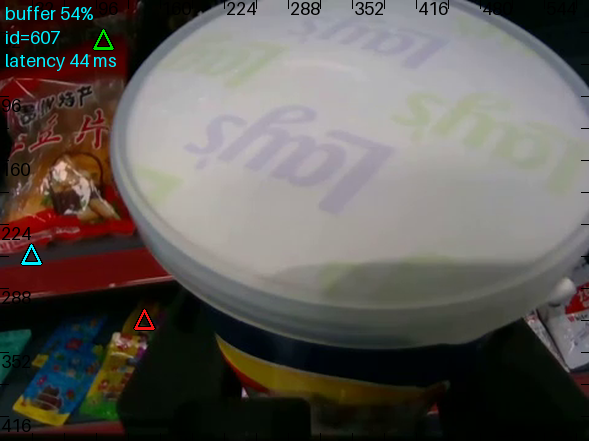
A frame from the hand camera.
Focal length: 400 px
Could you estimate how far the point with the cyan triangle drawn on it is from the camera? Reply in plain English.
Around 429 millimeters.
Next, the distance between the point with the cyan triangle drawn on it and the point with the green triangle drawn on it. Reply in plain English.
283 millimeters
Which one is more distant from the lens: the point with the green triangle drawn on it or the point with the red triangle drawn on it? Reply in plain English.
That's the point with the red triangle drawn on it.
